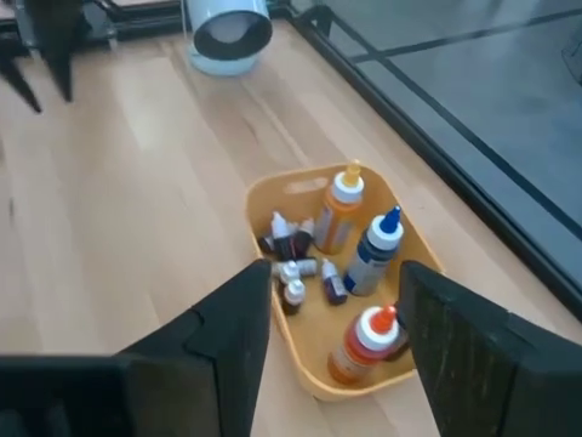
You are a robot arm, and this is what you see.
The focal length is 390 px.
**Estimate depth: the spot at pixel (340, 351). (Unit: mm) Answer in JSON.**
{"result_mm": 314}

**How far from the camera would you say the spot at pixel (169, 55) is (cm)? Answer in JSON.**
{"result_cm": 61.4}

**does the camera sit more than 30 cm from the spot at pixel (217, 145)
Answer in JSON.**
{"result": true}

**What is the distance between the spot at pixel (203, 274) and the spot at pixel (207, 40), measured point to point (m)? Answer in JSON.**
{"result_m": 0.333}

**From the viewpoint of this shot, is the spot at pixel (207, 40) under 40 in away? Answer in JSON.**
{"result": true}

